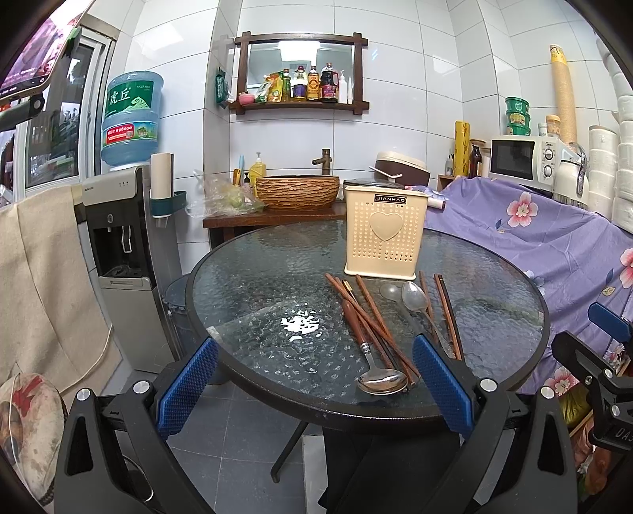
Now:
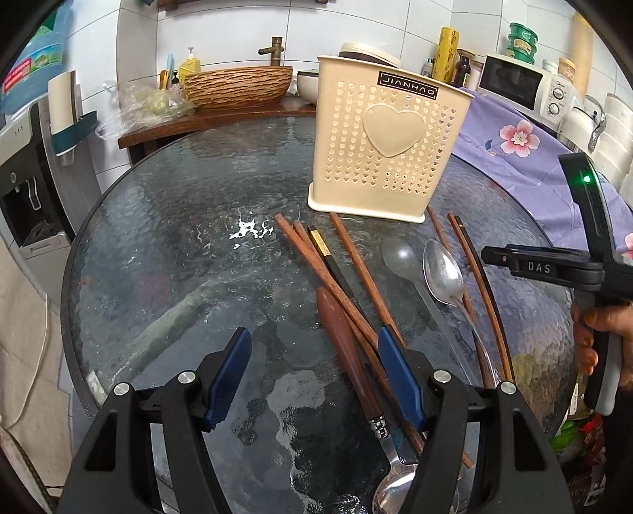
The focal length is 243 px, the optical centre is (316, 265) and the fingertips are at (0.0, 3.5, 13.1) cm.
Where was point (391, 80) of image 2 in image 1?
[381, 198]
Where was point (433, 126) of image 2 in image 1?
[407, 219]
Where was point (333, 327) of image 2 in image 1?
[350, 316]
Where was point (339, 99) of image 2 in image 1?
[356, 211]
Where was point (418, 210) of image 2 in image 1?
[409, 272]
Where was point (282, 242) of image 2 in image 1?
[327, 289]
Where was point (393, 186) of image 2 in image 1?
[390, 257]
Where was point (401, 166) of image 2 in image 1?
[393, 245]
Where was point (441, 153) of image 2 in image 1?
[415, 234]
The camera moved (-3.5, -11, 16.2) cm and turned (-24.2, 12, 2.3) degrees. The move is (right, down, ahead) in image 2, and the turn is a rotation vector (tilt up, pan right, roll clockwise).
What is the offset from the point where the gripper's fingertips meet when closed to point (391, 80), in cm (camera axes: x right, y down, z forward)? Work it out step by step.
In image 1: (381, 198)
Lens distortion: too large to triangulate
Estimated depth ≈ 14.5 cm
Right of the camera ≈ 6.0 cm
Down from the camera ≈ -14.7 cm
From the fingertips = (right, down, depth) - fingertips = (6.0, -14.7, 14.5) - (0.0, 3.5, 13.1) = (6.0, -18.2, 1.4) cm
Between the fingers? no
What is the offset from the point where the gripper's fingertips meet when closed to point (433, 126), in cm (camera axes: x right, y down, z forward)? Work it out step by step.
In image 1: (407, 219)
Lens distortion: too large to triangulate
Estimated depth ≈ 17.1 cm
Right of the camera ≈ 10.4 cm
Down from the camera ≈ -12.3 cm
From the fingertips = (right, down, depth) - fingertips = (10.4, -12.3, 17.1) - (0.0, 3.5, 13.1) = (10.4, -15.8, 4.0) cm
Between the fingers? no
